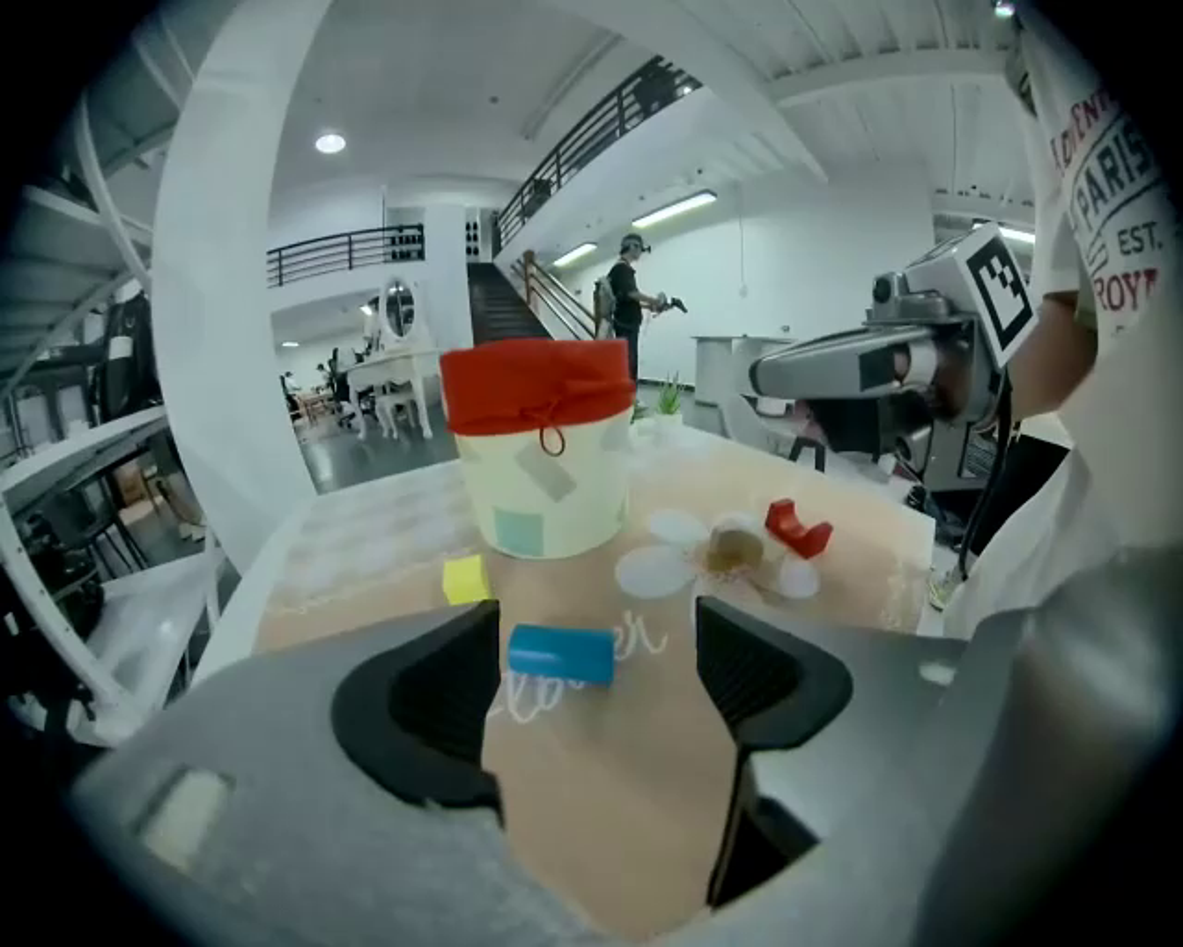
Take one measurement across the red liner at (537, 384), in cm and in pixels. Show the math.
Actual size ≈ 6.3 cm
Edges: (534, 338), (540, 431)
Size in the image = sqrt((540 - 534)^2 + (431 - 338)^2) = 93 px
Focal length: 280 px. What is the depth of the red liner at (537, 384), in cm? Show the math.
Distance from the camera = focal length * actual size / size in the image = 280 * 6.3 / 93 = 19.0 cm
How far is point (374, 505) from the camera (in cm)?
34.7
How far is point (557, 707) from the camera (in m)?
0.130
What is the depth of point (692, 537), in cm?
27.0
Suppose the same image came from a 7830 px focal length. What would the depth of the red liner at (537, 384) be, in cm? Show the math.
Distance from the camera = focal length * actual size / size in the image = 7830 * 6.3 / 93 = 530.4 cm
